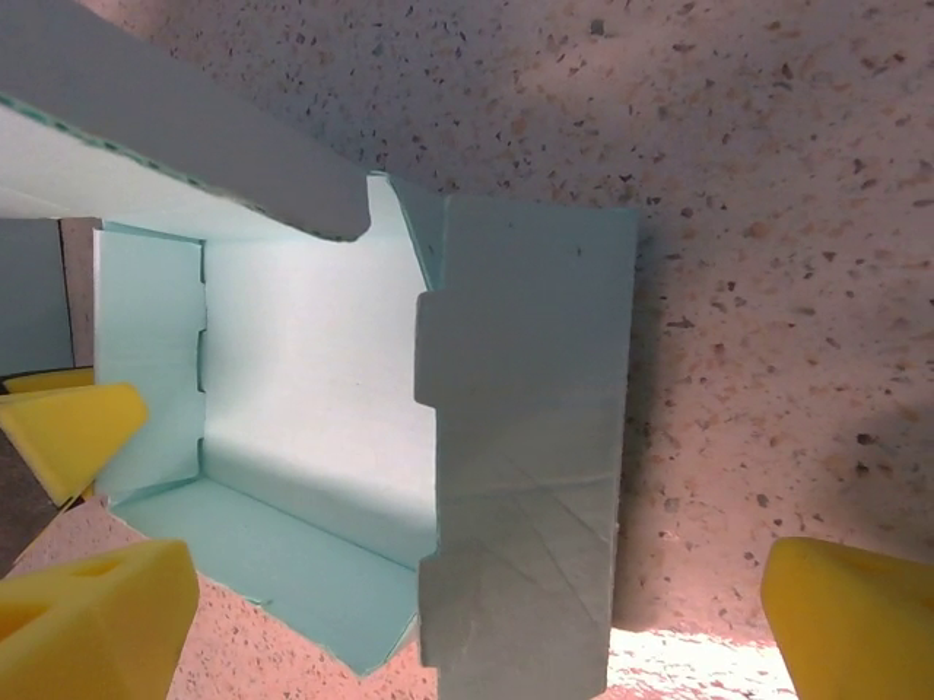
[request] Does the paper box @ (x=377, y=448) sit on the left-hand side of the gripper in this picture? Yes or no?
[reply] Yes
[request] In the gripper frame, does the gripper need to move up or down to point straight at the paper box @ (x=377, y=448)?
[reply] down
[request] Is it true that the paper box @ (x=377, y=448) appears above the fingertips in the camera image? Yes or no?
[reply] Yes
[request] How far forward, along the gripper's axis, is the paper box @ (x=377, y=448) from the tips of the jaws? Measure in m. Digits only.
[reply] 0.076
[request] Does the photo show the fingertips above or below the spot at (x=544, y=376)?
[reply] Below
